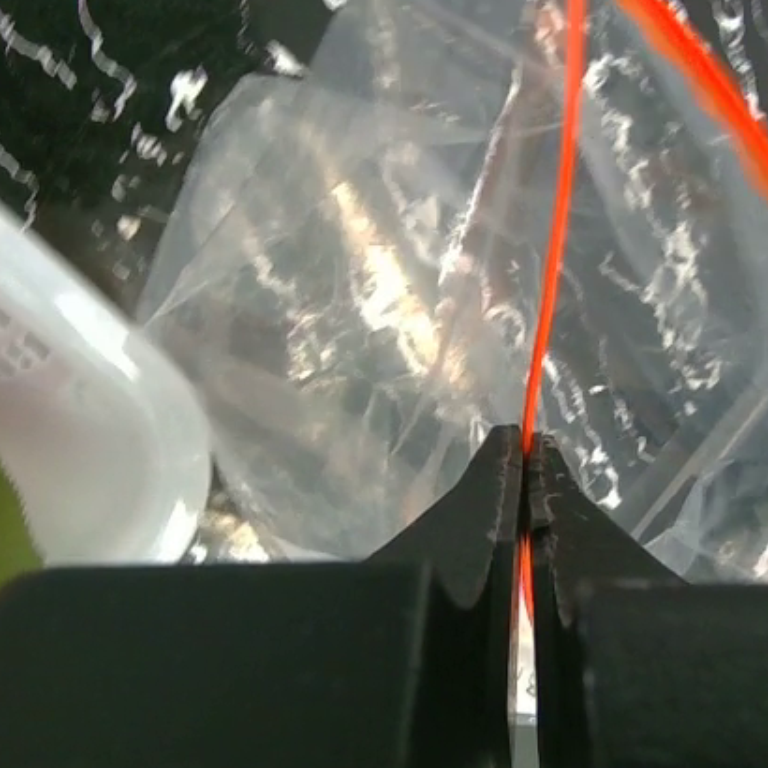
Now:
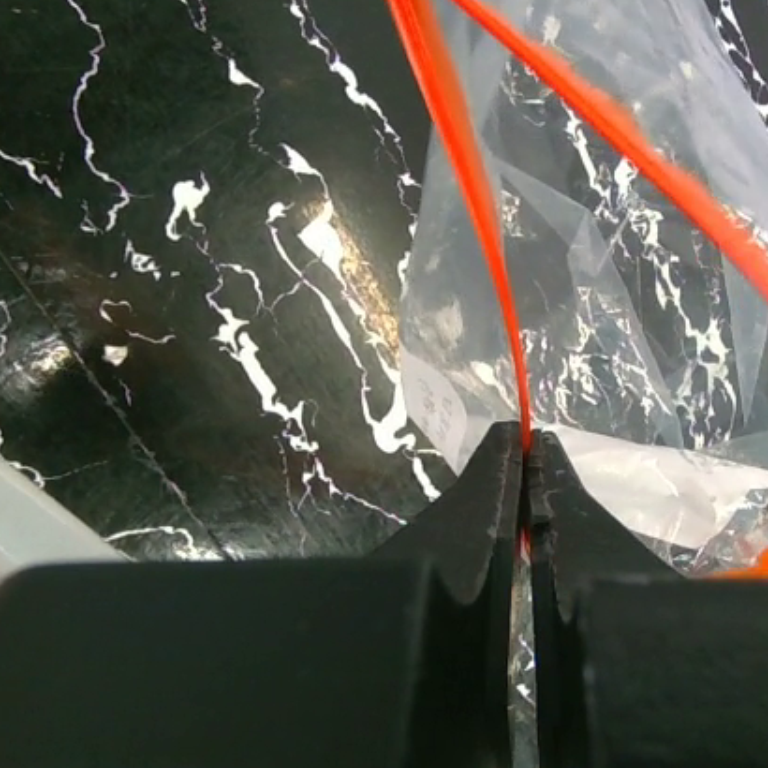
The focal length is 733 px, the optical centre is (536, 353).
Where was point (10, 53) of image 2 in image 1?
out of view
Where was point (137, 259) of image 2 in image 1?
[145, 142]
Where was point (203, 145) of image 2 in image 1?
[199, 41]
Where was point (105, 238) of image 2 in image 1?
[116, 123]
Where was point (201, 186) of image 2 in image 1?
[199, 78]
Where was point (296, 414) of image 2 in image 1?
[292, 288]
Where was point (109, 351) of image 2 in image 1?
[125, 223]
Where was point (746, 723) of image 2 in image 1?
on the gripper
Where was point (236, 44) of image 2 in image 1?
out of view
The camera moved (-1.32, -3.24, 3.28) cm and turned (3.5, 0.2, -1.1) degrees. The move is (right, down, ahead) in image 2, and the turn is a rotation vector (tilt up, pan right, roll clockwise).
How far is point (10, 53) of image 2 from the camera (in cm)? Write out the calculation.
Match in image 1: out of view, so can't triangulate
Depth by eye ≈ 20.7 cm
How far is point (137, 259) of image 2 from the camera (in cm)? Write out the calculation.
Match in image 1: (145, 142)
Lens distortion: small
With the camera's turn undone = (145, 142) rotated by (-3.5, -0.2, 1.1) degrees = (152, 182)
Shift in y = 182 - 259 = -77 px
Pixels from centre = 182 - 353 = -171 px
Depth = (focal length · move down - pixels from centre · move ahead) / shift = (733 · (-3.24) - (-171) · 3.28) / (-77) = (-2374.92 - (-560.88)) / (-77) = -1814.04 / (-77) = 23.6 cm
